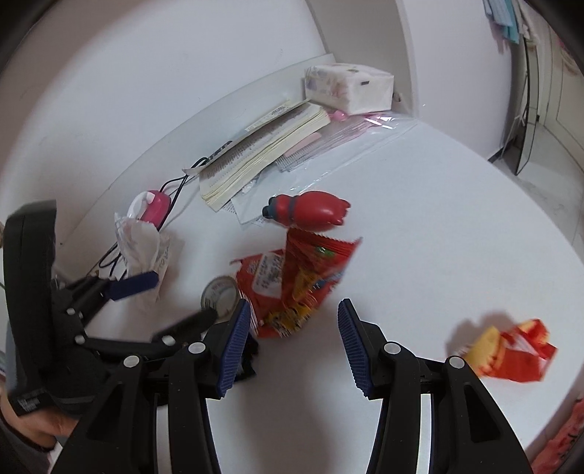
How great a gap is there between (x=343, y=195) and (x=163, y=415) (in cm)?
31.8

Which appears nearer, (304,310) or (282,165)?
(304,310)

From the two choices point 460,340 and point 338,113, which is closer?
point 460,340

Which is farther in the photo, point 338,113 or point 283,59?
point 283,59

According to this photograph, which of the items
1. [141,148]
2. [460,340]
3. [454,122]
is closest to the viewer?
[460,340]

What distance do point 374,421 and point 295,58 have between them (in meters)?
0.515

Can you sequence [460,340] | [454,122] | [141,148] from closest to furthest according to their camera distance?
1. [460,340]
2. [454,122]
3. [141,148]

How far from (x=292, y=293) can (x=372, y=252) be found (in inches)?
3.41

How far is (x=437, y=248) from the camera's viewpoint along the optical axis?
17.4 cm

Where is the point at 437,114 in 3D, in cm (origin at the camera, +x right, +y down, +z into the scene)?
(21.3, -18.4, 24.7)

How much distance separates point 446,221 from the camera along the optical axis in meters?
0.185

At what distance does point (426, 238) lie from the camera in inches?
7.22

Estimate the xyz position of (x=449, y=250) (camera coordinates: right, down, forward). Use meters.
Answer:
(0.142, 0.010, 0.169)

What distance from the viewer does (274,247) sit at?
0.235m

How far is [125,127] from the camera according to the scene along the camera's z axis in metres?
0.279

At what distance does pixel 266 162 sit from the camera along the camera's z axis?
286mm

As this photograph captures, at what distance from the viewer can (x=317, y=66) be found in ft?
0.926

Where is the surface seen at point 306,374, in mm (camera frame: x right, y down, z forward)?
(12, 108, 155)

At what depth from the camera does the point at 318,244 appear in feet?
0.466

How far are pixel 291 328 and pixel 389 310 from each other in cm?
8.0

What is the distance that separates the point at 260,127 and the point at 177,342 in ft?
0.883

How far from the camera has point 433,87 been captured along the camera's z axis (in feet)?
0.733

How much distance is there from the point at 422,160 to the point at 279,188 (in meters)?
0.184
